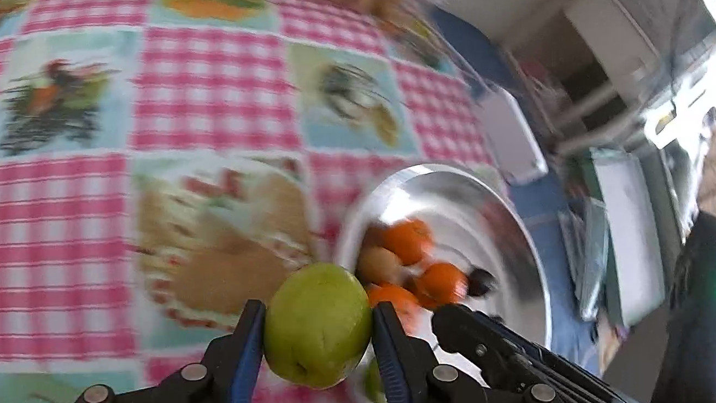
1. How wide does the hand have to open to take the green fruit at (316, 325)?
Approx. 3.7 centimetres.
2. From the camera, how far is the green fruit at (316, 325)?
Approx. 10.5 centimetres.
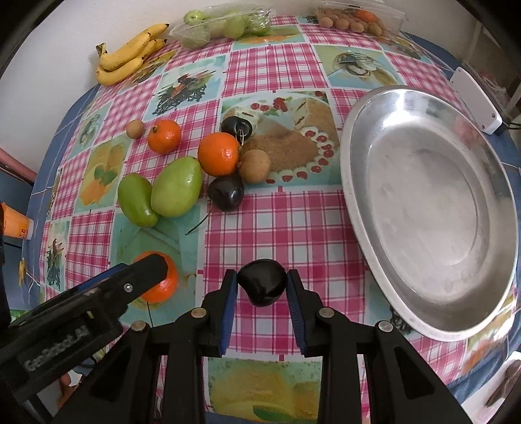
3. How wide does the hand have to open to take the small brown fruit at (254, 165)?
Approx. 2.4 centimetres.
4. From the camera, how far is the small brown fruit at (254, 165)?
Approx. 14.2 centimetres.
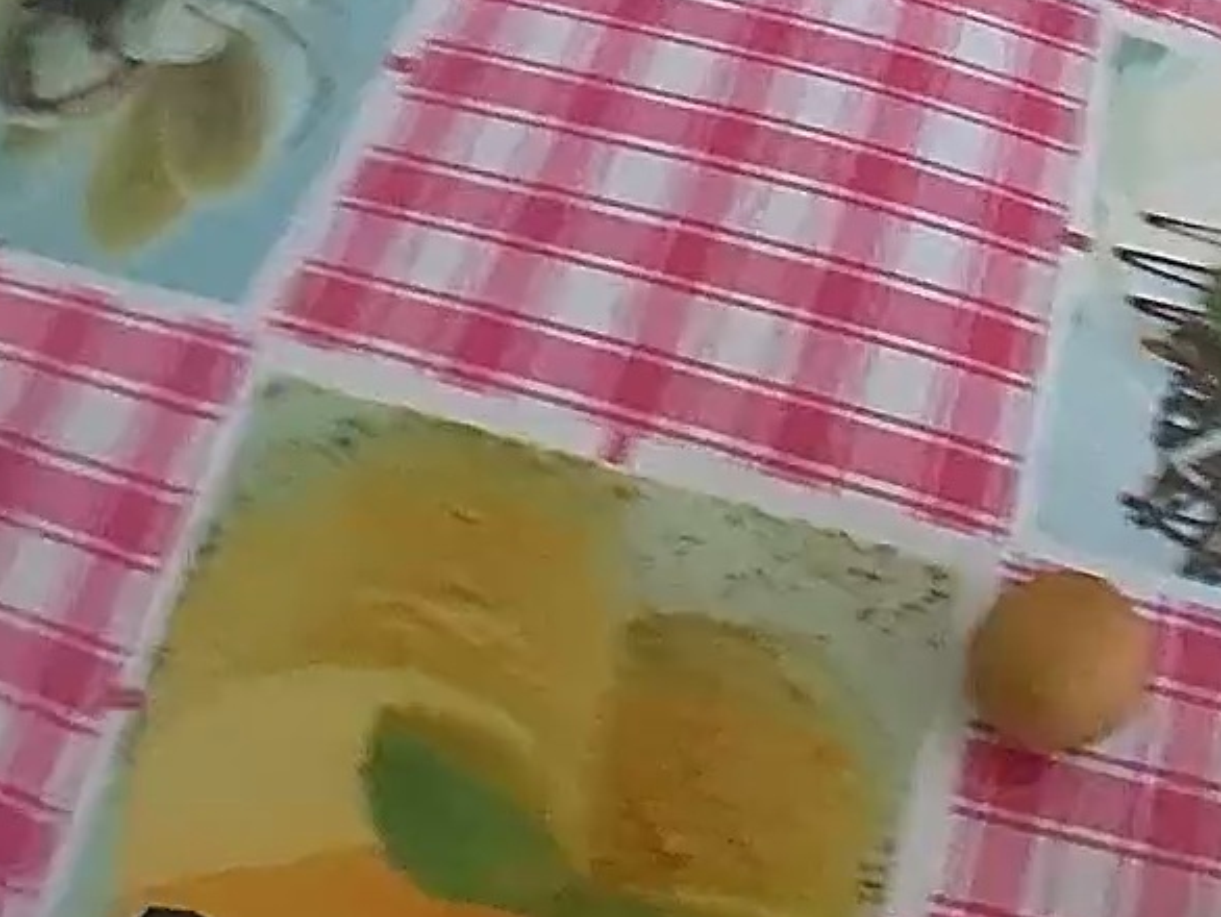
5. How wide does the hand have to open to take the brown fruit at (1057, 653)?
Approx. 2.6 centimetres.
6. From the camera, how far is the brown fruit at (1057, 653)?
Approx. 17.2 centimetres.
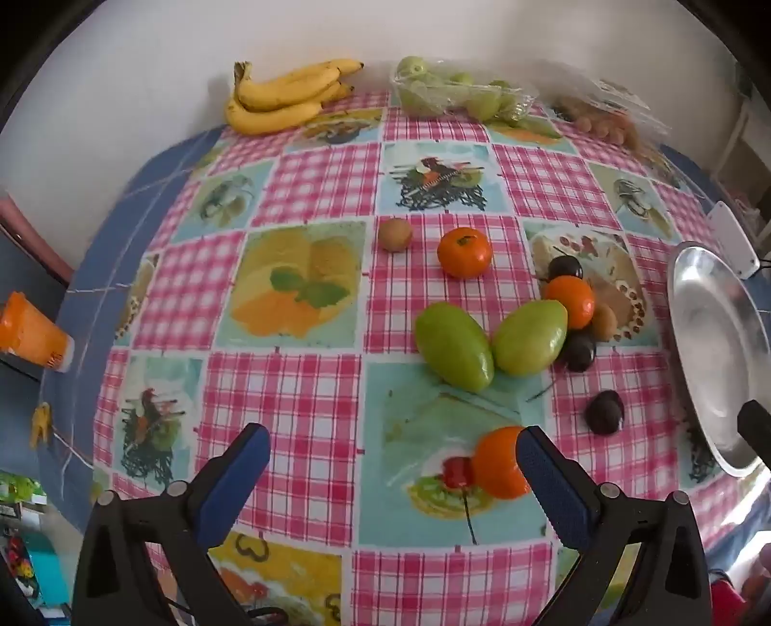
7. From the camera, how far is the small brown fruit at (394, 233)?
Approx. 21.3 centimetres.
